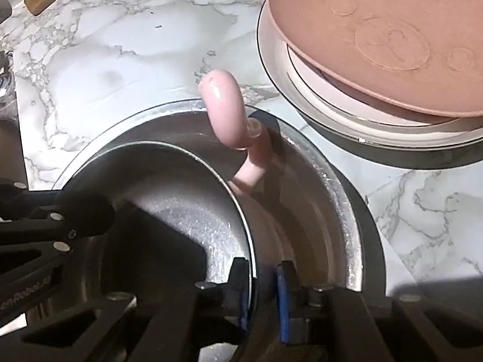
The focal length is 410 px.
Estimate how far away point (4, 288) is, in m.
0.10
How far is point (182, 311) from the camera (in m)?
0.09
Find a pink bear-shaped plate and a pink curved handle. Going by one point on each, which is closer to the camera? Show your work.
Pink bear-shaped plate: pixel (410, 9), depth ≈ 26.3 cm
Pink curved handle: pixel (239, 132), depth ≈ 16.2 cm
Compare the depths: 16.2 < 26.3
Closer: pink curved handle
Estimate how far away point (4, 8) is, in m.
0.44
